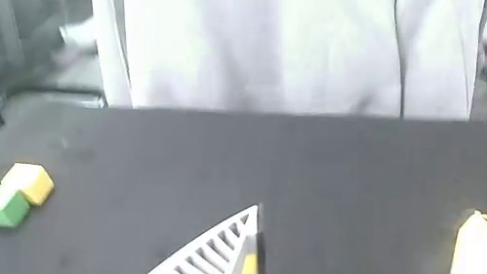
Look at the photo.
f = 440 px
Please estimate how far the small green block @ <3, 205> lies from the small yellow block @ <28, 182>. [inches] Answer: 1.4 inches.
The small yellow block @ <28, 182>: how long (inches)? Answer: 2.1 inches.
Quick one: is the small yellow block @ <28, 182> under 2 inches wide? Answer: Yep.
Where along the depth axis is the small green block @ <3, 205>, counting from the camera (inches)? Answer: 18.5 inches.
